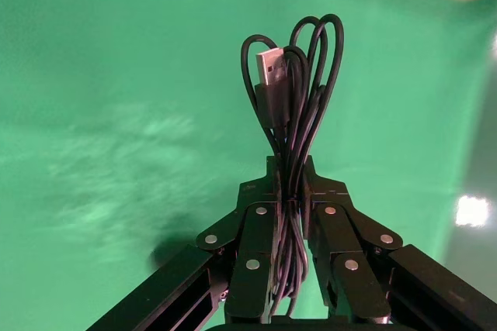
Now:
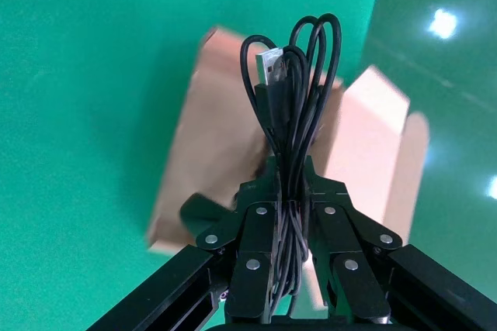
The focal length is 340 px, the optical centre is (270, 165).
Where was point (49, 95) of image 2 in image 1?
out of view
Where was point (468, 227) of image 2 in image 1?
out of view
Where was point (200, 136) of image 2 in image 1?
out of view
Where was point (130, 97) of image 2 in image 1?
out of view
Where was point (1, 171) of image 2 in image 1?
out of view
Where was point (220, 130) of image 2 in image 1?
out of view
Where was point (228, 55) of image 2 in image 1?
out of view
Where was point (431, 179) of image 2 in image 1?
out of view
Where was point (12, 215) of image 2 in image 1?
out of view
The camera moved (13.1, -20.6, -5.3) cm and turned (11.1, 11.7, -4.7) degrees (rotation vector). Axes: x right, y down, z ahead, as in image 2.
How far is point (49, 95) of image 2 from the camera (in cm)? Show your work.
In image 1: out of view, so can't triangulate
Depth by eye ≈ 33.2 cm
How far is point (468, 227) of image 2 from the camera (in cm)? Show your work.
In image 1: out of view, so can't triangulate
Depth by eye ≈ 62.8 cm
